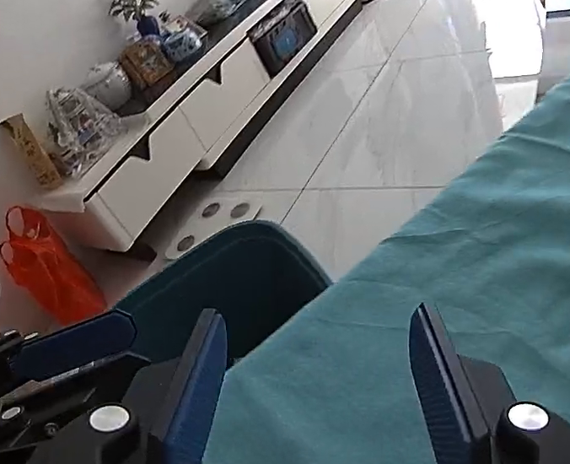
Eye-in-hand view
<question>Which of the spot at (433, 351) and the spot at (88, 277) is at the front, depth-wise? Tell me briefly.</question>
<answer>The spot at (433, 351) is in front.</answer>
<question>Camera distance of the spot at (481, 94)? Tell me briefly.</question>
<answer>About 1.63 metres from the camera.</answer>
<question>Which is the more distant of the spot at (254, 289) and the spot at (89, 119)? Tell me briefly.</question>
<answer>Probably the spot at (89, 119).</answer>
